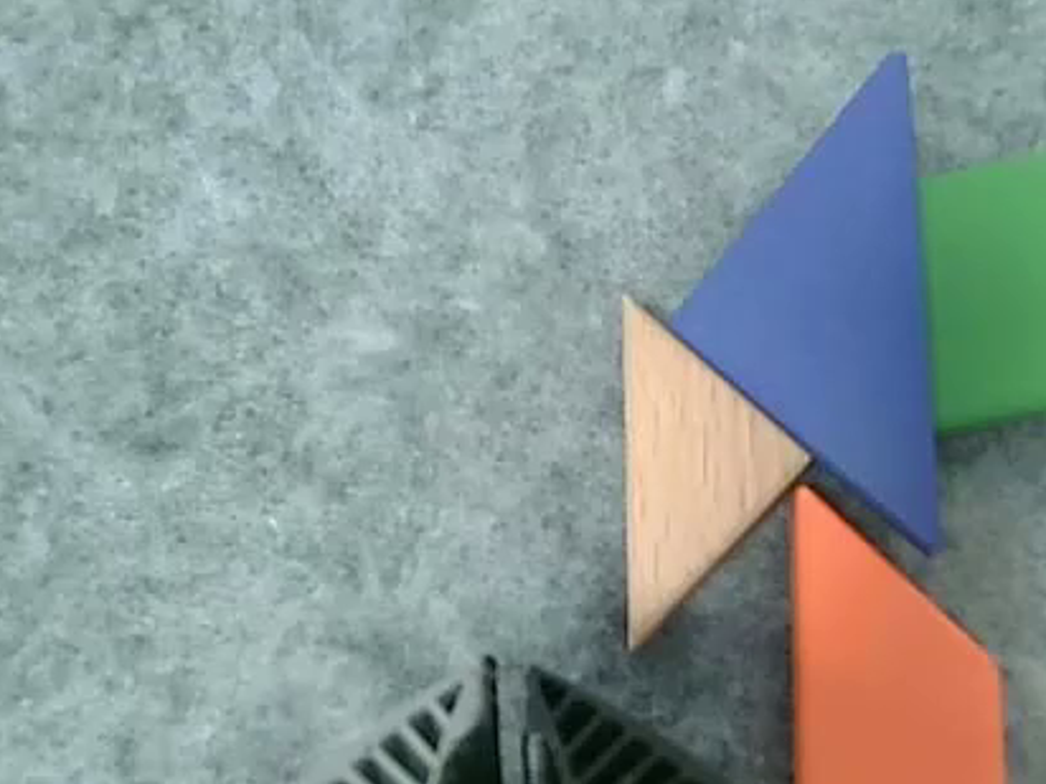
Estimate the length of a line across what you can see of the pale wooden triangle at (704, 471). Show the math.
Actual size ≈ 2.1 cm
Edges: (628, 473), (803, 470)
Size in pixels = sqrt((803 - 628)^2 + (473 - 470)^2) = 175 px
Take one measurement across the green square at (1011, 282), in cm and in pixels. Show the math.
Actual size ≈ 3.1 cm
Edges: (986, 166), (1040, 411)
Size in pixels = sqrt((1040 - 986)^2 + (411 - 166)^2) = 251 px
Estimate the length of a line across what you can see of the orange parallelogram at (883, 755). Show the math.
Actual size ≈ 2.3 cm
Edges: (797, 759), (1004, 750)
Size in pixels = sqrt((1004 - 797)^2 + (759 - 750)^2) = 207 px
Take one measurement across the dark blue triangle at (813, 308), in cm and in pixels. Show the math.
Actual size ≈ 2.9 cm
Edges: (673, 318), (924, 301)
Size in pixels = sqrt((924 - 673)^2 + (318 - 301)^2) = 252 px
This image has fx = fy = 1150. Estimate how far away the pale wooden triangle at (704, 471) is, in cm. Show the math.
Depth = focal length * actual size / size in pixels = 1150 * 2.1 / 175 = 13.8 cm
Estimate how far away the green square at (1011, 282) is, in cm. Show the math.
Depth = focal length * actual size / size in pixels = 1150 * 3.1 / 251 = 14.2 cm
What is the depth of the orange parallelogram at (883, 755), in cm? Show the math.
Depth = focal length * actual size / size in pixels = 1150 * 2.3 / 207 = 12.8 cm
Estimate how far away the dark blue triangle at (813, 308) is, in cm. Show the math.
Depth = focal length * actual size / size in pixels = 1150 * 2.9 / 252 = 13.2 cm
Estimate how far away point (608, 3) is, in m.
0.159
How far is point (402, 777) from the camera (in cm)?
10.6
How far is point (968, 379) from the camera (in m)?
0.141
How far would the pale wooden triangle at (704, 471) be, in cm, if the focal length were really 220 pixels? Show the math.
Depth = focal length * actual size / size in pixels = 220 * 2.1 / 175 = 2.6 cm
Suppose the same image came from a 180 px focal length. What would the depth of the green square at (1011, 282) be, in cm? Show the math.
Depth = focal length * actual size / size in pixels = 180 * 3.1 / 251 = 2.2 cm
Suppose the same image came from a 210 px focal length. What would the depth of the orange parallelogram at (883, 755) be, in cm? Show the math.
Depth = focal length * actual size / size in pixels = 210 * 2.3 / 207 = 2.3 cm
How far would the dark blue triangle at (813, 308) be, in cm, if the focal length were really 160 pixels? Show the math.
Depth = focal length * actual size / size in pixels = 160 * 2.9 / 252 = 1.8 cm
